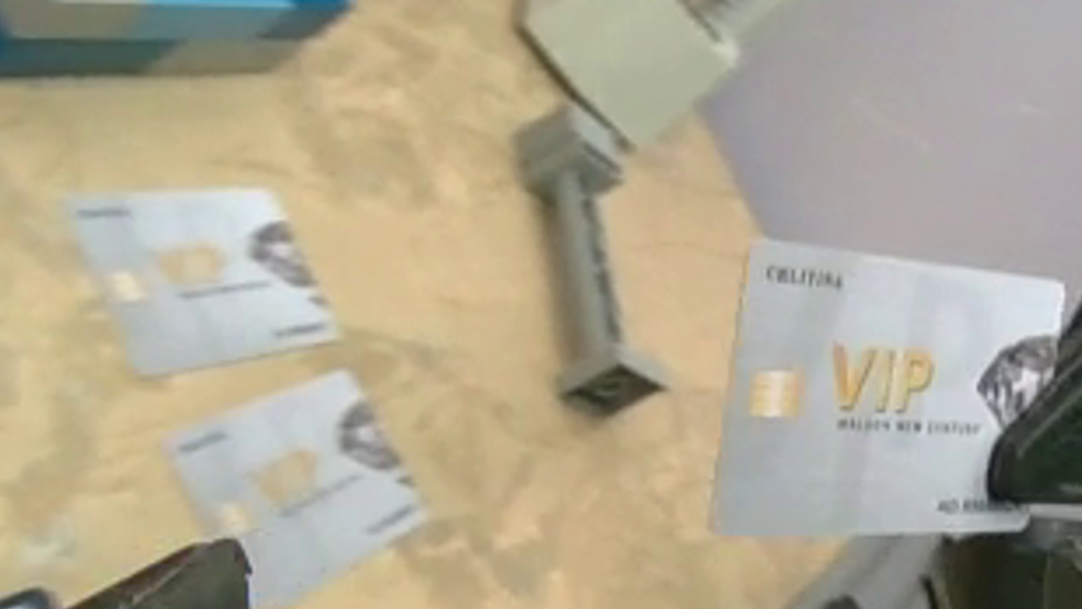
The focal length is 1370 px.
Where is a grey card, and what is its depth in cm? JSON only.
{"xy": [208, 285], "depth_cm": 38.7}
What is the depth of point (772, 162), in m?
0.82
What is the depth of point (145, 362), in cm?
35.5
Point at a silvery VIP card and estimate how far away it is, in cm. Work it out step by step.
Pixel: (884, 372)
Endpoints: (870, 532), (908, 265)
Size in pixels = √((908 - 870)² + (532 - 265)²) = 270 px
Real size ≈ 5.2 cm
Depth = focal length × real size / size in pixels = 1370 × 5.2 / 270 = 26.4 cm
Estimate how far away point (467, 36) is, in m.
0.60
